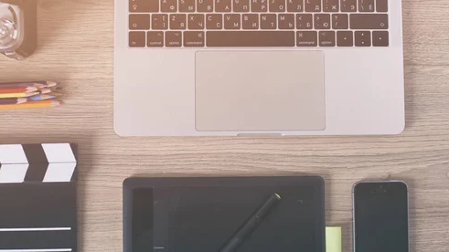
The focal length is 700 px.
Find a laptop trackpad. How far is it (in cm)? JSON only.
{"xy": [260, 90], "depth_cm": 72.8}
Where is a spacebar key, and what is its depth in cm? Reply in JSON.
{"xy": [250, 38], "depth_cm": 73.0}
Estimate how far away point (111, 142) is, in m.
0.75
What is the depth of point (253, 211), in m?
0.74
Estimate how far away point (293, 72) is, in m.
0.73
